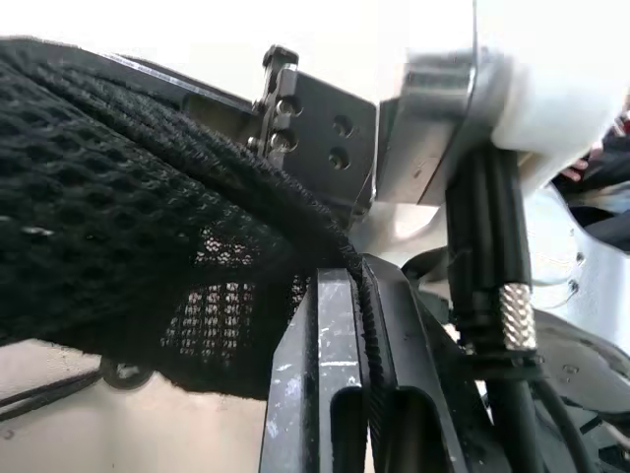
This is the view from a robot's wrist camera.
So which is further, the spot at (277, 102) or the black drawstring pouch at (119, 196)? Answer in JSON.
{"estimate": "spot at (277, 102)"}
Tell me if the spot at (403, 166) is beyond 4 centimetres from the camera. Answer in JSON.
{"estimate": true}
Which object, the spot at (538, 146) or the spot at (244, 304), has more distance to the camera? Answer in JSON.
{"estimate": "spot at (244, 304)"}
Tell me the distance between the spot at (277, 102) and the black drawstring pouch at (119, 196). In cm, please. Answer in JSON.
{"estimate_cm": 4.8}
